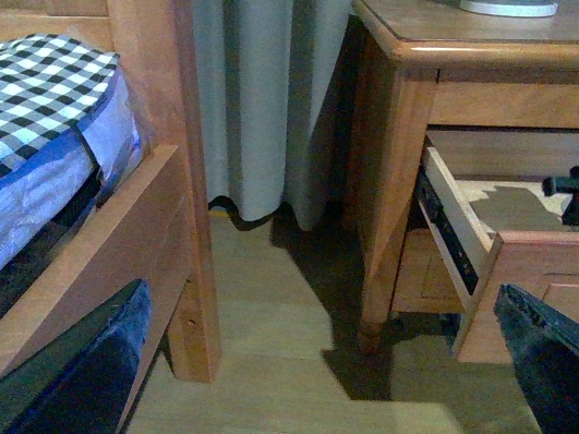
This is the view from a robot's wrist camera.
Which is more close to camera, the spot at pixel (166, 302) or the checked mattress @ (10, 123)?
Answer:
checked mattress @ (10, 123)
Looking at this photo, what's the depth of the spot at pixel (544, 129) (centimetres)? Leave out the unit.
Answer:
48.4
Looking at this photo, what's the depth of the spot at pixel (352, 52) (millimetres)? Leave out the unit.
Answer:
799
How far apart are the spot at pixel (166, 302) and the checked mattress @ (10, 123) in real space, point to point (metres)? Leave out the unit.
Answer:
0.220
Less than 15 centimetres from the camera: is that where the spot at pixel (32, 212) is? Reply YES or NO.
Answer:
NO
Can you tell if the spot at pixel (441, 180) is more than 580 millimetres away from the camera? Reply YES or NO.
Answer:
NO
